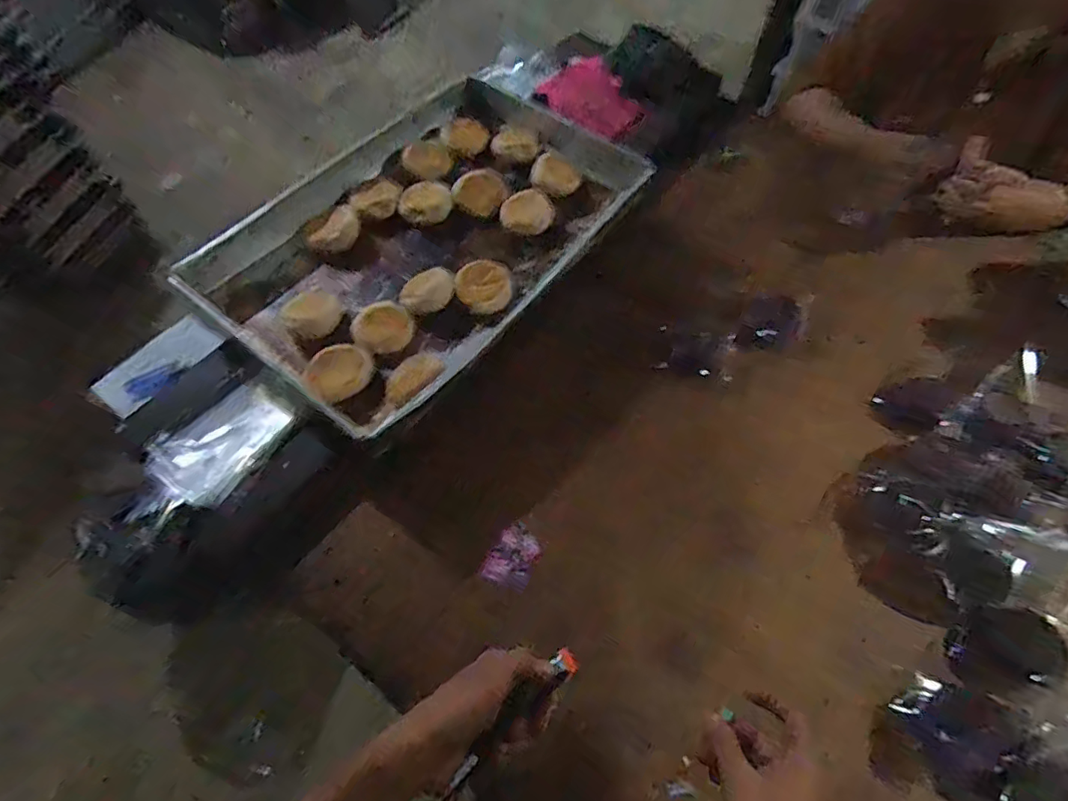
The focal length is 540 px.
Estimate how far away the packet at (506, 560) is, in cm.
66.8
